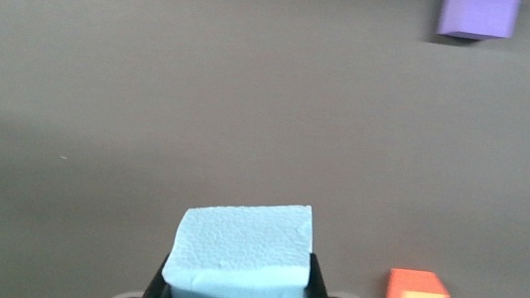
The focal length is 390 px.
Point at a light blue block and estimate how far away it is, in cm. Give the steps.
Location: (237, 265)
Edge pixels: (173, 293), (303, 293)
Span in pixels = 303 - 173 = 130 px
Physical span: about 4.5 cm
Distance = focal length * physical span / span in pixels = 390 * 4.5 / 130 = 13.5 cm
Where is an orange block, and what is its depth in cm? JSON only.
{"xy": [413, 288], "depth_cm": 55.1}
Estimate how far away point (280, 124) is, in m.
0.566
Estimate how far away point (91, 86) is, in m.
0.574
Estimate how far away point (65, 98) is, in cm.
58.0
